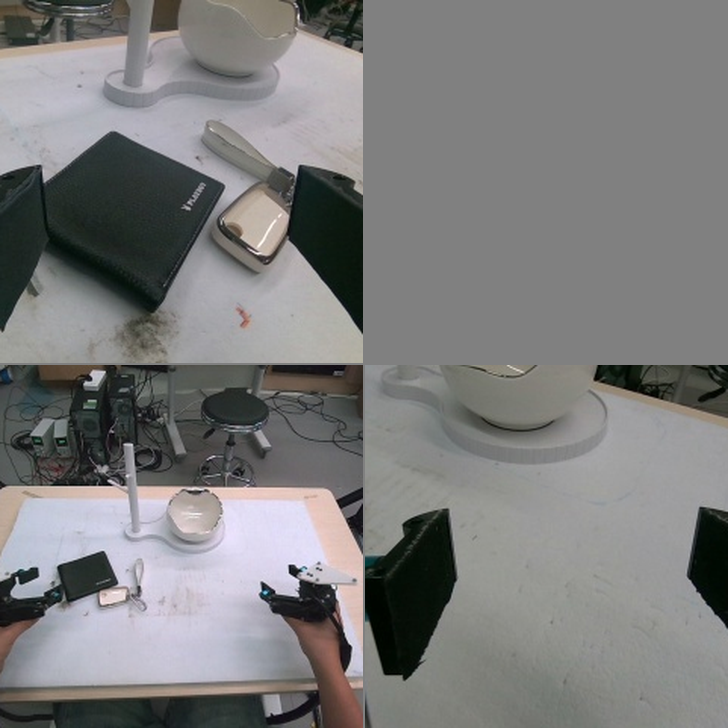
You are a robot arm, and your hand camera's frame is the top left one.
Input: Taking 290 millimetres as the threshold, is the black wallet at (129, 211) beyond it from the camera?
A) No
B) Yes
Output: A
Input: Tell me the depth offset from the pale strap at (238, 151) to the spot at (162, 104).
A) 116 millimetres
B) 63 millimetres
C) 211 millimetres
D) 385 millimetres
Output: B
Input: Determine whether the white bowl at (235, 35) or the shiny key fob at (252, 227) is closer to the camera.
A) the shiny key fob
B) the white bowl
Output: A
Input: How far off is the upright white post at (139, 38) from whoever took this picture?
A) 301 millimetres
B) 646 millimetres
C) 140 millimetres
D) 1387 millimetres
Output: A
Input: hey which is further back, the spot at (273, 107) or the spot at (335, 164)
A) the spot at (335, 164)
B) the spot at (273, 107)
Output: B
Input: How far is the spot at (61, 185) from where the picture was taken?
A) 112 millimetres
B) 201 millimetres
Output: B
Input: the spot at (159, 21) further from lens than the spot at (241, 88)
A) No
B) Yes
Output: B
Input: What's the camera's distance to the spot at (67, 289)?
A) 1627 millimetres
B) 166 millimetres
C) 760 millimetres
D) 355 millimetres
Output: B
